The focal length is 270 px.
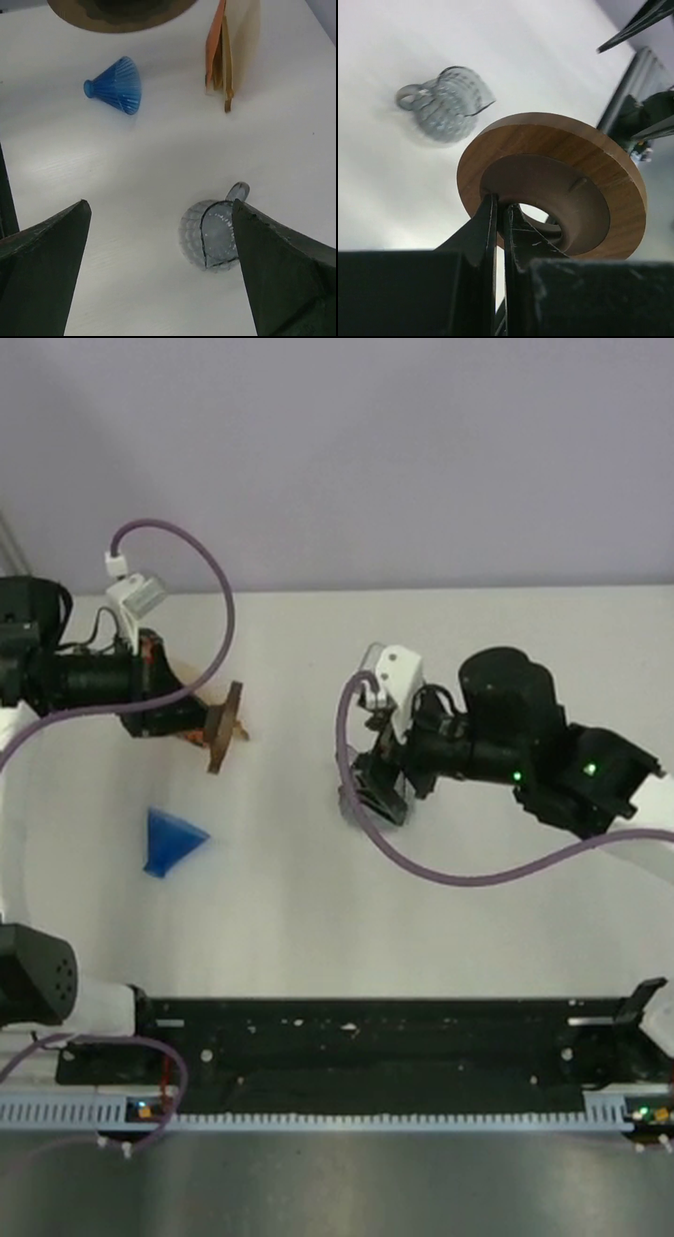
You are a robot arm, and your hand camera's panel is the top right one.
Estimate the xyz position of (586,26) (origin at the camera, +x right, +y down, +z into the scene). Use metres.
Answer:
(0.207, -0.363, 0.701)

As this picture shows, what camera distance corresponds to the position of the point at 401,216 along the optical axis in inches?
15.82

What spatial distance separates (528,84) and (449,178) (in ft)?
0.868

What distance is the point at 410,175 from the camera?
16.48 inches

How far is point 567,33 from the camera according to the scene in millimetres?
660

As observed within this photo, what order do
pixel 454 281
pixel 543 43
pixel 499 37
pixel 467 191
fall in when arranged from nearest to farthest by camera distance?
pixel 454 281 → pixel 467 191 → pixel 499 37 → pixel 543 43

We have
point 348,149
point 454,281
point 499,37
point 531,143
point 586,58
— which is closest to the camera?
point 454,281

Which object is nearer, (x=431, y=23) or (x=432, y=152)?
(x=432, y=152)

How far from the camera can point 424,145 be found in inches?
17.23

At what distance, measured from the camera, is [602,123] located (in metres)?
0.661

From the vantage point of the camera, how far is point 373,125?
15.94 inches

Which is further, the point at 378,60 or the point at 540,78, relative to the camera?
the point at 540,78

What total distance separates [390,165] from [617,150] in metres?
0.365

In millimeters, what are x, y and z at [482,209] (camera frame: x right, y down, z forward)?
(-11, 18, 119)

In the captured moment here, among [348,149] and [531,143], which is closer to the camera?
[531,143]

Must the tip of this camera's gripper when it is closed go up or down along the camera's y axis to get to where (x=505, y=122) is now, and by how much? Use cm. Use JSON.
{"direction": "up", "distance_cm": 4.0}

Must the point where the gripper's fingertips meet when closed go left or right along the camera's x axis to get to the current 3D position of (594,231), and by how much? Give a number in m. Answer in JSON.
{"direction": "right", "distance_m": 0.046}

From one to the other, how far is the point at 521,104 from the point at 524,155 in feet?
1.454

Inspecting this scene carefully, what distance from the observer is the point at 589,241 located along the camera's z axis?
0.136 meters

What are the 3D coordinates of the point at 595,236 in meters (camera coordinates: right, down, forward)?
(0.044, 0.033, 0.133)

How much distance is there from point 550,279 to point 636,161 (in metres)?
0.742

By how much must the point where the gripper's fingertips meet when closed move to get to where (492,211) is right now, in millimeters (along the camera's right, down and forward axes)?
(-3, -1, -31)

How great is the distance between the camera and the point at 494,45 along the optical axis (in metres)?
0.544

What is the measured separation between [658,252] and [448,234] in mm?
532

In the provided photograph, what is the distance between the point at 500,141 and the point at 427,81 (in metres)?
0.376

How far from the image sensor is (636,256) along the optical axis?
0.632 m

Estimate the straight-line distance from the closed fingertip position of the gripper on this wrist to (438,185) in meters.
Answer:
0.308
